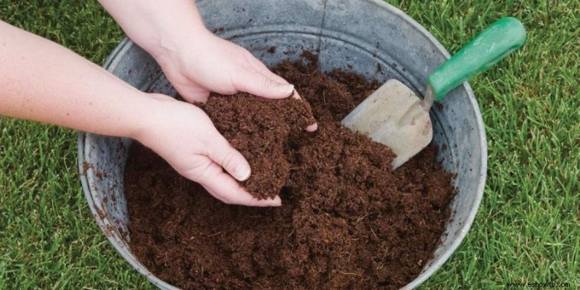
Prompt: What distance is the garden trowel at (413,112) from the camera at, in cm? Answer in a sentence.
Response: The garden trowel at (413,112) has a depth from the camera of 104.8 centimetres.

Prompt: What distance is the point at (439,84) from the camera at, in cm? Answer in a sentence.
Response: The point at (439,84) has a depth from the camera of 96.3 centimetres.

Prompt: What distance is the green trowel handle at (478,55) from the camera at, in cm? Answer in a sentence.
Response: The green trowel handle at (478,55) has a depth from the camera of 94.6 centimetres.

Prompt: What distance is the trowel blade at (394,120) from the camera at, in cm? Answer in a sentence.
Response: The trowel blade at (394,120) has a depth from the camera of 105.9 centimetres.

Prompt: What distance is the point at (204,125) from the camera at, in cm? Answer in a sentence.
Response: The point at (204,125) has a depth from the camera of 93.6 centimetres.

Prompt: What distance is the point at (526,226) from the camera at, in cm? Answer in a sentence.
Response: The point at (526,226) has a depth from the camera of 111.6 centimetres.

